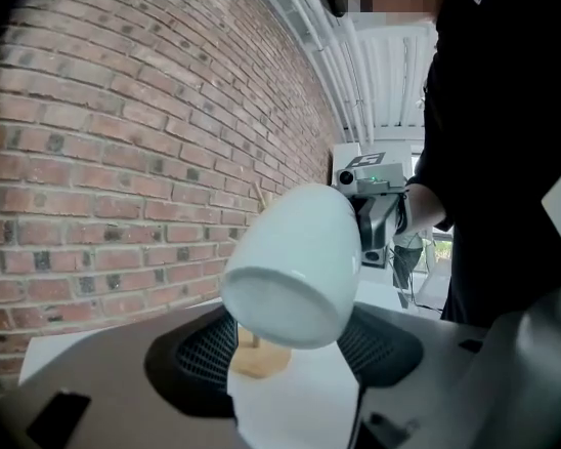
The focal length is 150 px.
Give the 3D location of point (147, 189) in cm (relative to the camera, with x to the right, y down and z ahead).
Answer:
(-33.1, -9.0, 31.8)

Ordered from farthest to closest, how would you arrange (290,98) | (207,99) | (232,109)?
(290,98) → (232,109) → (207,99)

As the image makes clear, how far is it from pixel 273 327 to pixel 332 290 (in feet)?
0.123

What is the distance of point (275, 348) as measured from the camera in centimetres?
27.3

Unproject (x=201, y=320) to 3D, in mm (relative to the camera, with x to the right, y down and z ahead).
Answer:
(-37, 44, 61)

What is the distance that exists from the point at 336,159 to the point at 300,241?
1.696 m

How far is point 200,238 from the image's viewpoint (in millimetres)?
459

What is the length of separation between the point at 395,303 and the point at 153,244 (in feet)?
2.936

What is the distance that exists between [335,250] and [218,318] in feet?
0.212

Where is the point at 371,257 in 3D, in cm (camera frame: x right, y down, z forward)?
(11.5, 4.2, 17.5)

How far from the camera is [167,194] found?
0.364 metres

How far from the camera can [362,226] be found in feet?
0.300

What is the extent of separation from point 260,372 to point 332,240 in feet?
0.987

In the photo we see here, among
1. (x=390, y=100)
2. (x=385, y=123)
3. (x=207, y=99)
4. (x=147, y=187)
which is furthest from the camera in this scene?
(x=385, y=123)

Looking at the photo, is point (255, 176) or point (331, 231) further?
point (255, 176)

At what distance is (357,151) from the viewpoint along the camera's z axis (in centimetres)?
139.2

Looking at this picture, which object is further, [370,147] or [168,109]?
[370,147]

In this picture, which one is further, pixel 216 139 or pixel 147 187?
pixel 216 139

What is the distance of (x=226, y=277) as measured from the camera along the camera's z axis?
6.3 centimetres

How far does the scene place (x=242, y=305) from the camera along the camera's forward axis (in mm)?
69

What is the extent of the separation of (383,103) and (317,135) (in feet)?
5.458

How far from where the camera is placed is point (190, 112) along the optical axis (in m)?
0.376

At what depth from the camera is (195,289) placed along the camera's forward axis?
44.4 cm
